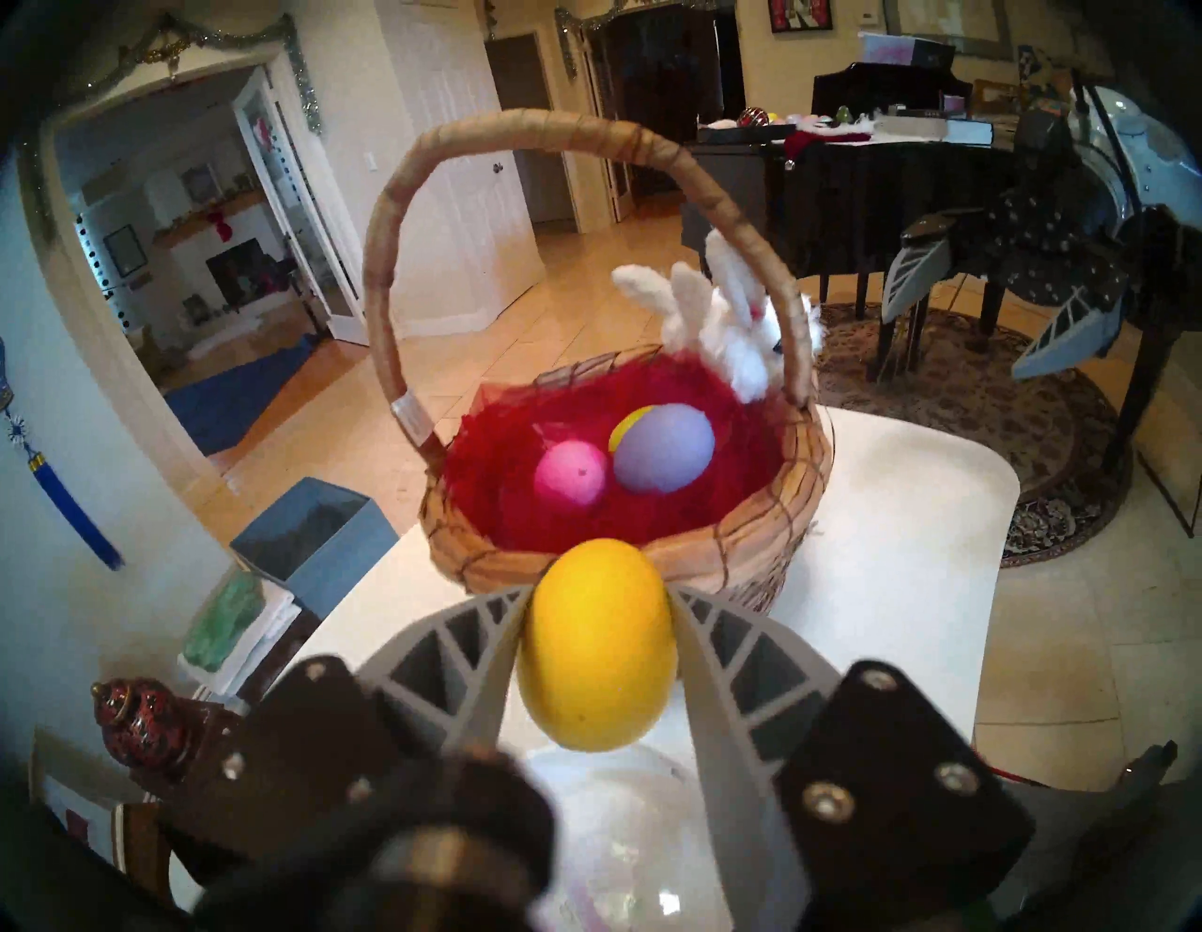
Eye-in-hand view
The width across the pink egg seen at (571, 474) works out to 37 millimeters.
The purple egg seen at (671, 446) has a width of 51 millimeters.
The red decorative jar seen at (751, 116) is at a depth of 1028 millimeters.
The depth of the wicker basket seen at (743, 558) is 193 millimeters.
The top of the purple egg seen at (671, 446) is 157 millimeters above the table.
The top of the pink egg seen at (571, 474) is 142 millimeters above the table.
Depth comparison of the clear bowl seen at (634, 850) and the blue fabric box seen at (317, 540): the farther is the blue fabric box.
